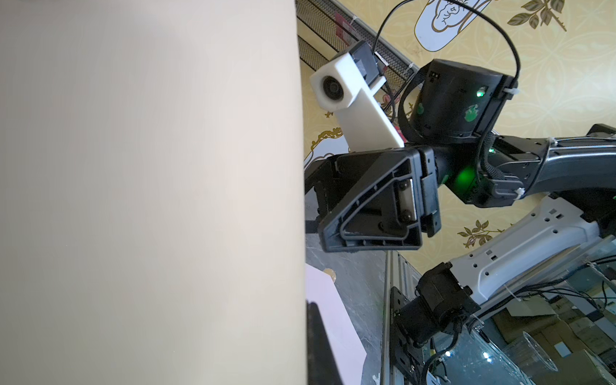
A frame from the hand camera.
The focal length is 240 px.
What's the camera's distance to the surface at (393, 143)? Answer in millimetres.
191 mm.

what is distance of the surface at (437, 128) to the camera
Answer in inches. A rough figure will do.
Looks like 8 in.

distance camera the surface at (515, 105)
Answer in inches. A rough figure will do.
It's roughly 25 in from the lens.

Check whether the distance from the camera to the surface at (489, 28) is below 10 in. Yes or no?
No

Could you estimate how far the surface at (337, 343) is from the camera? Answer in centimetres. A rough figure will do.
Roughly 37 cm from the viewpoint.

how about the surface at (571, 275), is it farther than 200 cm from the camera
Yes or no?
No

